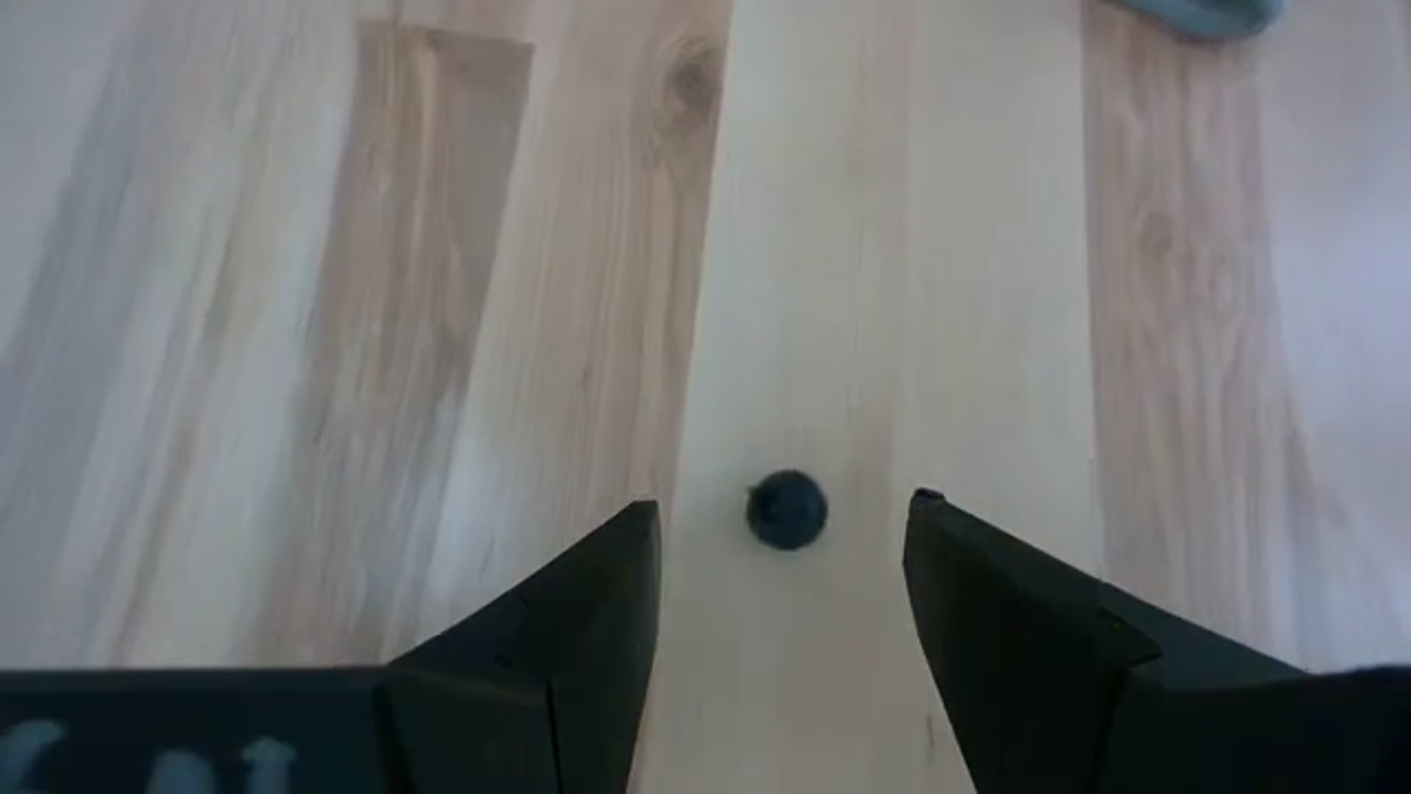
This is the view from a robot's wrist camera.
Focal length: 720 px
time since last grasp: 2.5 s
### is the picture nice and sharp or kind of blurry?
it's kind of blurry and soft overall.

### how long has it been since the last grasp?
it's been 2.5 seconds since the last grasp.

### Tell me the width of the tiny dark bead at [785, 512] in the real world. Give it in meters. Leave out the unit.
0.016

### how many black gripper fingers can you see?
two

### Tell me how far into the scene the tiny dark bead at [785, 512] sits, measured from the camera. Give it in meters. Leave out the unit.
0.141

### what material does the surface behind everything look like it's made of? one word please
wood

